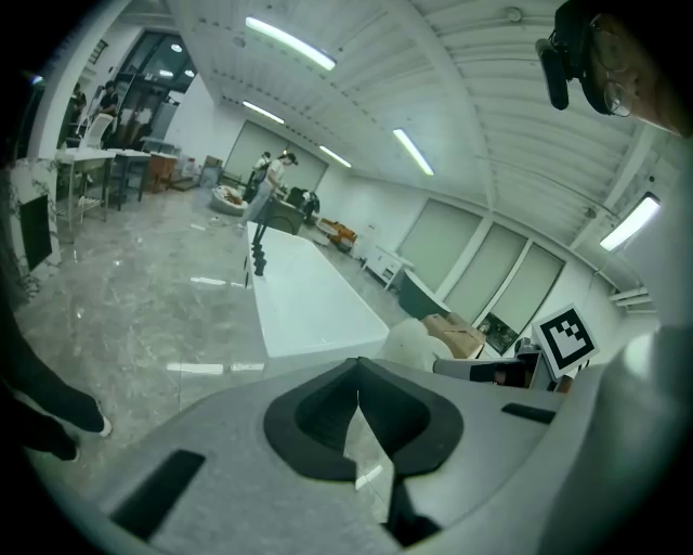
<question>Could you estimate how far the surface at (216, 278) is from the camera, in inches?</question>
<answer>It's about 52 inches away.</answer>
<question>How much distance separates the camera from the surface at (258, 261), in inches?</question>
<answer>Estimated at 32 inches.</answer>
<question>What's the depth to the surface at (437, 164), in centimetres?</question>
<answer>Around 265 centimetres.</answer>
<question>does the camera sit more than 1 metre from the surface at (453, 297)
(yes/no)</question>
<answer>yes</answer>
